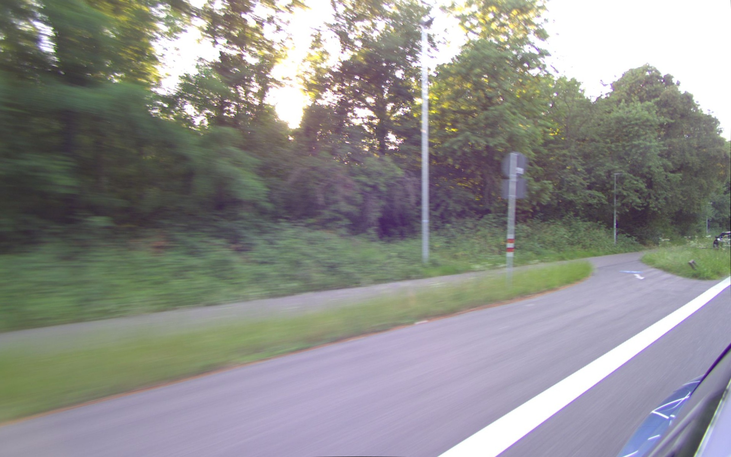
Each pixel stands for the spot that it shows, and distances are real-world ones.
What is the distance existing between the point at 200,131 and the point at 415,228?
1137 centimetres

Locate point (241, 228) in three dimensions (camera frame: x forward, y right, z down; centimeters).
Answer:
(1149, -362, 12)

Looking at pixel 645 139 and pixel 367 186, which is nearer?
pixel 367 186

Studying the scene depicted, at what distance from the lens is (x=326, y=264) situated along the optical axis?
10723 millimetres

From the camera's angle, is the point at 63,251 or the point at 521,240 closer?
the point at 63,251

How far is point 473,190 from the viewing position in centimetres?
2322

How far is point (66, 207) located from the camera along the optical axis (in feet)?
35.4

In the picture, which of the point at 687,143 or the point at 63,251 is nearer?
the point at 63,251

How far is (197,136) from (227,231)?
2699 mm

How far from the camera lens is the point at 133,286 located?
7.69m

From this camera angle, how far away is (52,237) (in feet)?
30.1

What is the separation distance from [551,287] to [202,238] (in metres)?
9.04

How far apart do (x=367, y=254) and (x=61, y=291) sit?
743 centimetres

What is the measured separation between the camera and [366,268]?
36.4ft

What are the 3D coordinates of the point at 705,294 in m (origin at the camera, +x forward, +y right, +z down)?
(8.56, 7.82, 1.53)

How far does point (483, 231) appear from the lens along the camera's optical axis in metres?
18.0

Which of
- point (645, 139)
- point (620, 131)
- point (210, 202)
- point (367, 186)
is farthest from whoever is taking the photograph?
point (620, 131)

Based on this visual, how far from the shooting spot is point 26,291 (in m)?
6.71

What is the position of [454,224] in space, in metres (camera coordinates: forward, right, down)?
(18.83, 4.69, 0.02)

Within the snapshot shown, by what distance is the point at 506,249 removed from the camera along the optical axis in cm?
1767

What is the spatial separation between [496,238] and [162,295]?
14.5 m

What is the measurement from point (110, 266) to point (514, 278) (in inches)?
352

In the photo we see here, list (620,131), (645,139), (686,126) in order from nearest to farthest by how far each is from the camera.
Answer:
1. (645,139)
2. (620,131)
3. (686,126)
